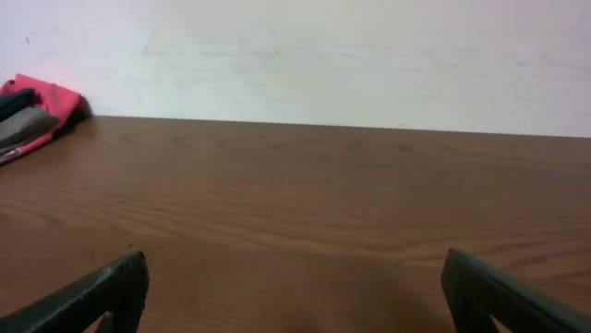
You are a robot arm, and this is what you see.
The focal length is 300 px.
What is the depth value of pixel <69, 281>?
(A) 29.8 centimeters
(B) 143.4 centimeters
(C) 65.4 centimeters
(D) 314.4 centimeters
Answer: A
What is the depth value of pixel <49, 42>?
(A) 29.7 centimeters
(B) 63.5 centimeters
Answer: B
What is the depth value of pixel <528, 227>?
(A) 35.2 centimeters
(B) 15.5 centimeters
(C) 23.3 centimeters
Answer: A
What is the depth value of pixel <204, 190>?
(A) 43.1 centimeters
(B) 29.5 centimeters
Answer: A
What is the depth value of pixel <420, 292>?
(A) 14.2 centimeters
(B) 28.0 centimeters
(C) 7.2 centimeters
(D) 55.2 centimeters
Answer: B
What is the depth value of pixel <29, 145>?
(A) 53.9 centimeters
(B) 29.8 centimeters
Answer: A
